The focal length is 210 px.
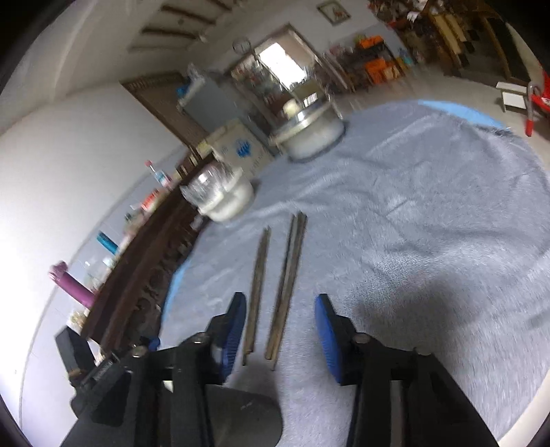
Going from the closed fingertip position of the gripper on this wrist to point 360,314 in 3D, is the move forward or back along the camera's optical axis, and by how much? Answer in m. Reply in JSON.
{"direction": "forward", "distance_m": 0.053}

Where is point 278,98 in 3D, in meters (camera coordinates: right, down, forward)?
(-0.009, -3.159, 3.862)

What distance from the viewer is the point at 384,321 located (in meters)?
0.160

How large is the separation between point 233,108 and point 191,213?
2502mm

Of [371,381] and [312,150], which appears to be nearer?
[371,381]

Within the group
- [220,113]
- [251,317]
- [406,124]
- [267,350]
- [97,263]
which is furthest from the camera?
[220,113]

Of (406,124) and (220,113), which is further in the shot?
(220,113)

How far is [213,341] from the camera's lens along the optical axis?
7.8 centimetres

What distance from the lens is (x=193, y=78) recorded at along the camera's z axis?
216.4 cm

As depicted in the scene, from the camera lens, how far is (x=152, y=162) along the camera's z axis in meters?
1.840

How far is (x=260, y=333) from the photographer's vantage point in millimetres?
251

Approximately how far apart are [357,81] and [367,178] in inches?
172.06

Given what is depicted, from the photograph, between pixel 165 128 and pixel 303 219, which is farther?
pixel 165 128

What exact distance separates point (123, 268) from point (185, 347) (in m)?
0.575

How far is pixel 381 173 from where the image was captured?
287mm

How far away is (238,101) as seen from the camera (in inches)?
101.94

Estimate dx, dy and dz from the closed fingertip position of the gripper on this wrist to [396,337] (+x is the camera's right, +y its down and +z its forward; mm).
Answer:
(98, 43, 14)

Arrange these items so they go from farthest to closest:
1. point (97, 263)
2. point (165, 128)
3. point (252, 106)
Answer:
point (252, 106) > point (165, 128) > point (97, 263)

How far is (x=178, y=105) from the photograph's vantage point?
96.72 inches

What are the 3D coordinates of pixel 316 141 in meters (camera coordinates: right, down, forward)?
(0.092, -0.245, 0.465)

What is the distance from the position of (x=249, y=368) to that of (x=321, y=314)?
17.6 cm

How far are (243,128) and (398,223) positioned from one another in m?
2.661

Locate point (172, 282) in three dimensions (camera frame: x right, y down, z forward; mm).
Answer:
(-337, 125, 600)

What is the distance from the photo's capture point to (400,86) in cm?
208.1

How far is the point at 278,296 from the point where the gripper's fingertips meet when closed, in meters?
0.149

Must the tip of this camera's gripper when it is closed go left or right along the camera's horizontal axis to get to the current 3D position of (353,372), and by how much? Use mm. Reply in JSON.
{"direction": "right", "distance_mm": 27}

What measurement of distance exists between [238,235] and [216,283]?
13.6 cm
